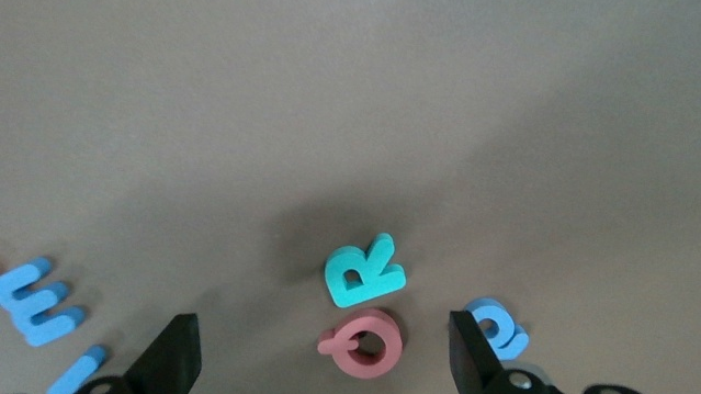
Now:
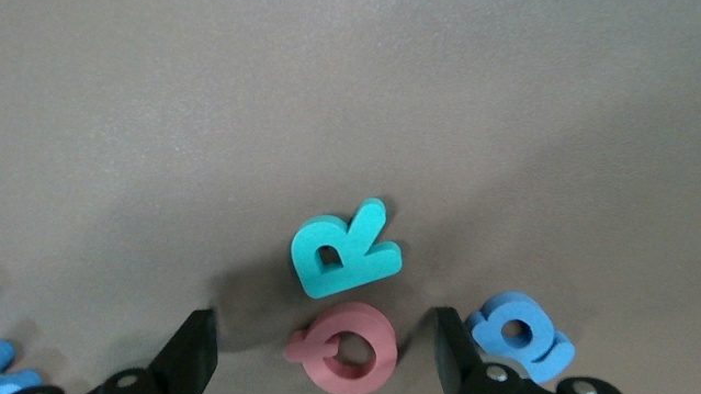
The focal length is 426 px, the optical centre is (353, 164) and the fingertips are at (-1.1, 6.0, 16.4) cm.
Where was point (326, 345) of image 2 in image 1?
[349, 341]
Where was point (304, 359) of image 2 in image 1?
[333, 352]
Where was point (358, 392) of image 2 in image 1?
[373, 374]
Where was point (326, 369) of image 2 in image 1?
[349, 358]
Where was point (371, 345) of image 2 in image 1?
[382, 339]
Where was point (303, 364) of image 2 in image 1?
[332, 356]
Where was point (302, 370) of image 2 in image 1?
[331, 359]
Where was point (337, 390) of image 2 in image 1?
[357, 373]
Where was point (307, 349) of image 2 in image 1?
[335, 344]
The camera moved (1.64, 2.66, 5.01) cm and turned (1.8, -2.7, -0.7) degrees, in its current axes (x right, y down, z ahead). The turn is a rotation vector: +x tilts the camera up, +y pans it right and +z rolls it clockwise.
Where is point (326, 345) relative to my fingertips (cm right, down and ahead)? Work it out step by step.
Same point in image 1: (349, 341)
Lens distortion: small
Corrected for the turn = (349, 341) rotated by (-1.8, 2.7, 0.7) degrees = (367, 357)
Parallax in x = 367 - 326 = 41 px
Pixels from centre = 367 - 353 = 14 px
Depth = (focal length * move right - pixels from centre * move ahead) / parallax = (426 * 1.64 - 14 * 5.01) / 41 = (698.64 - 70.14) / 41 = 628.5 / 41 = 15.3 cm
Right of the camera = (x - centre x) * depth / focal length = (326 - 353) * 15.3 / 426 = -1.0 cm
Down from the camera = (y - centre y) * depth / focal length = (345 - 164) * 15.3 / 426 = 6.5 cm
Offset = (right, down, depth) - fingertips = (-1.0, 6.5, 15.3) - (-1.1, 6.0, 16.4) = (0.1, 0.5, -1.1) cm
Between the fingers? yes
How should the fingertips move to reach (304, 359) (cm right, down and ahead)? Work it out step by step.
Same point in image 1: (333, 352)
Lens distortion: small
Corrected for the turn = (333, 352) rotated by (-1.8, 2.7, 0.7) degrees = (351, 368)
Parallax in x = 351 - 304 = 47 px
Pixels from centre = 351 - 353 = -2 px
Depth = (focal length * move right - pixels from centre * move ahead) / parallax = (426 * 1.64 - (-2) * 5.01) / 47 = (698.64 - (-10.02)) / 47 = 708.66 / 47 = 15.1 cm
Right of the camera = (x - centre x) * depth / focal length = (304 - 353) * 15.1 / 426 = -1.7 cm
Down from the camera = (y - centre y) * depth / focal length = (359 - 164) * 15.1 / 426 = 6.9 cm
Offset = (right, down, depth) - fingertips = (-1.7, 6.9, 15.1) - (-1.1, 6.0, 16.4) = (-0.6, 0.9, -1.3) cm
Between the fingers? yes
